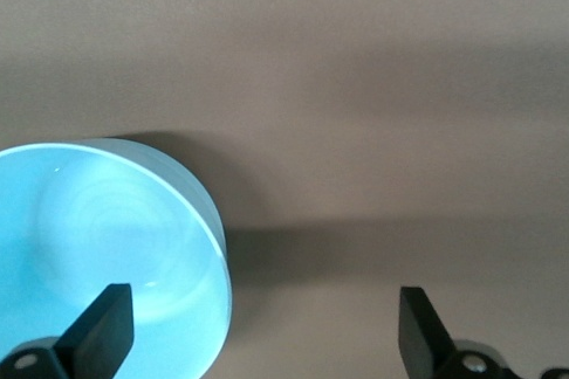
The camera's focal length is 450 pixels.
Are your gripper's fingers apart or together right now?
Apart, so it's open
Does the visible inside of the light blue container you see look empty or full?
Empty
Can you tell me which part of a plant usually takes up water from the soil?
The roots
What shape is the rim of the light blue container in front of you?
The rim of the light blue container is round.
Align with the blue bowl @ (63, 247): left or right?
Left
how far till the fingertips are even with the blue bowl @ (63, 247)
~5.2 centimeters
